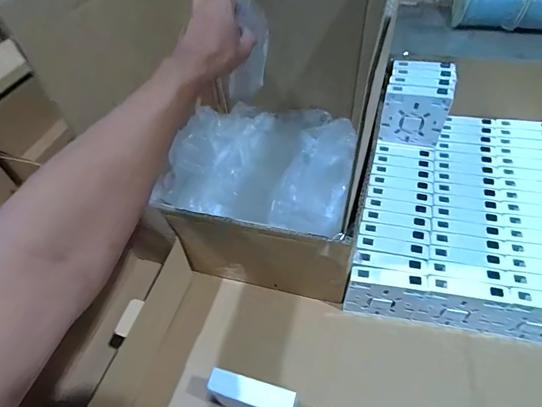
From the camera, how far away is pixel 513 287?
407 millimetres

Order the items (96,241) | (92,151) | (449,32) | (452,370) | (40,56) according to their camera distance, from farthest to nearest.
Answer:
(449,32) → (452,370) → (40,56) → (92,151) → (96,241)

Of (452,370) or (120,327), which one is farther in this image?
(452,370)

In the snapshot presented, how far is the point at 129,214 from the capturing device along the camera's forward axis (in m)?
0.298

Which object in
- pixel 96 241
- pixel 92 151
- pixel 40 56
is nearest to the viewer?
pixel 96 241

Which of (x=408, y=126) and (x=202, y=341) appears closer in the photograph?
(x=202, y=341)

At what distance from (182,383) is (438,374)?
1.004 feet

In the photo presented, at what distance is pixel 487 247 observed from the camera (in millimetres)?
441

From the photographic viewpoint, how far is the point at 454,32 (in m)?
2.333

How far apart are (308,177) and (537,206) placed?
301 millimetres

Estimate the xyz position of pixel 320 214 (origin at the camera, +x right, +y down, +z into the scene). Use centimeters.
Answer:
(6.5, 1.4, 47.8)

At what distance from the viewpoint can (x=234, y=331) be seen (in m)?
0.478

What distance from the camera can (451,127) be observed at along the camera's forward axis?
57.4 centimetres

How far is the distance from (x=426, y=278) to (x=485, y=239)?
0.098m

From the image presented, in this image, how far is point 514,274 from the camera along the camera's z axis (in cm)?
41.8

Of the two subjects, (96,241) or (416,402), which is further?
(416,402)

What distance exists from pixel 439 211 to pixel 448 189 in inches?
1.66

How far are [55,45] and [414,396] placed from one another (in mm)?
527

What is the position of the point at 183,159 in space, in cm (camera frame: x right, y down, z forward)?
(-10.9, -5.5, 45.4)

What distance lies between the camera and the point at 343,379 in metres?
0.434

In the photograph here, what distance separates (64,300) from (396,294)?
13.75 inches

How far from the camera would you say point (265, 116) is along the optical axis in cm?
64.8

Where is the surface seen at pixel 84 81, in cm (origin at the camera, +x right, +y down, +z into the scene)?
(-20.8, -13.7, 40.7)
